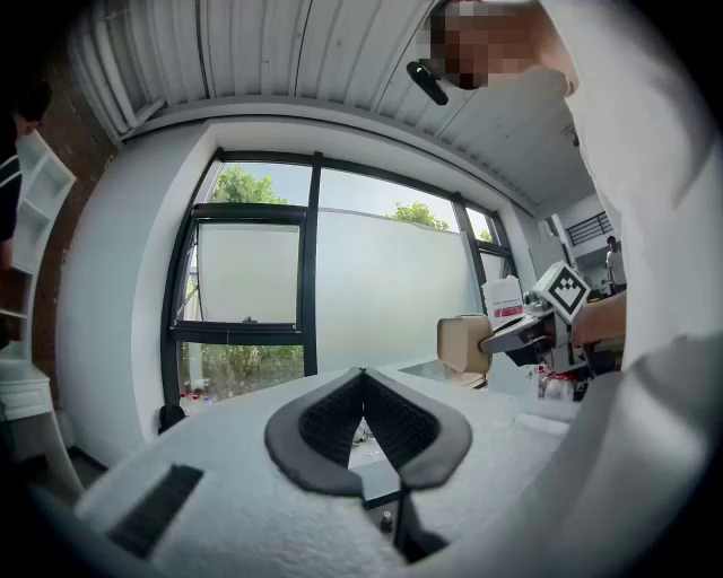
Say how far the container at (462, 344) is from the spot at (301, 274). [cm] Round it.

94

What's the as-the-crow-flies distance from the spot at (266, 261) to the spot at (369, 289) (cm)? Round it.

78

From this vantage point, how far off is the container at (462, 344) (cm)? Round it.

26

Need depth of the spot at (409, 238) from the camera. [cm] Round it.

147

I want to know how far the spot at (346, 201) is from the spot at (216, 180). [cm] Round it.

118

